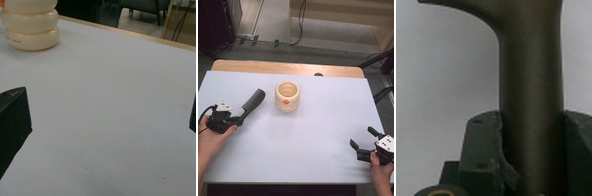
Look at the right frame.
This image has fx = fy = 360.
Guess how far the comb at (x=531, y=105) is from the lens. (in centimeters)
The depth is 9.1 centimeters.
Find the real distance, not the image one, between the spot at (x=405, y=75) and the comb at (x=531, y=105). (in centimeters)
Around 8.6 centimeters.
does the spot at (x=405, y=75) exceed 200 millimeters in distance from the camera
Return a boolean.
false
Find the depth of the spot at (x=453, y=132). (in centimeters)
I'd estimate 15.0 centimeters.
